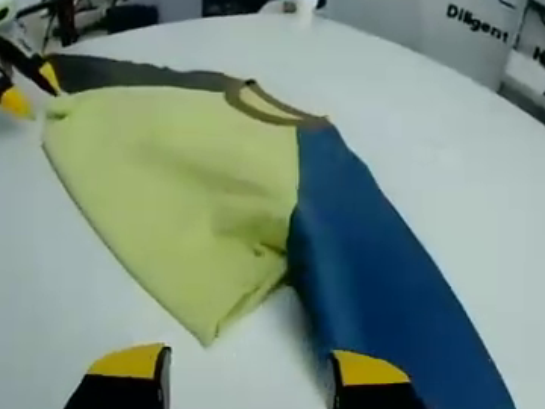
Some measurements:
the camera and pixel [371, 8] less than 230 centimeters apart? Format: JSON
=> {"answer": true}
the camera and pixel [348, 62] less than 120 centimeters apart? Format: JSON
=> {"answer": true}
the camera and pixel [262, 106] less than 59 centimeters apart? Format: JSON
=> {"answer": true}
